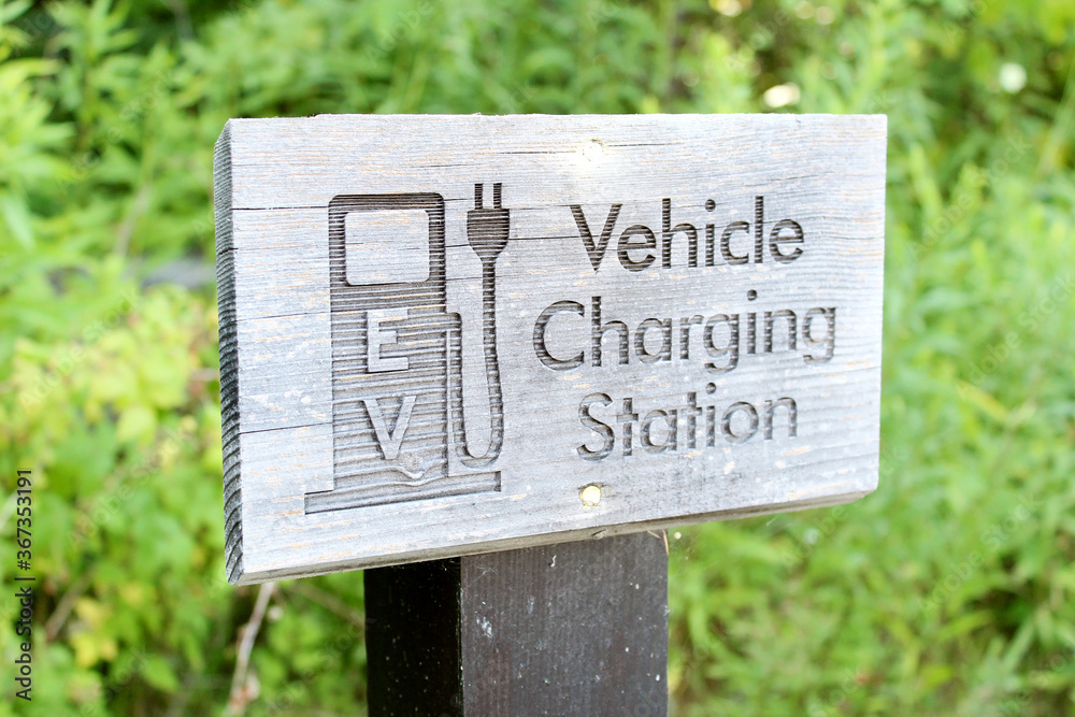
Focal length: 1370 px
measured depth of the charging pump symbol (cm) = 62
the surface at <600, 321> depth (cm) = 66
camera range to the surface at <454, 343> (cm) = 63
the surface at <620, 191> z-depth (cm) = 66
lens-to-surface at <657, 286> distance (cm) = 67
direct distance the charging pump symbol at <405, 350>–the surface at <657, 286> (cm) = 13
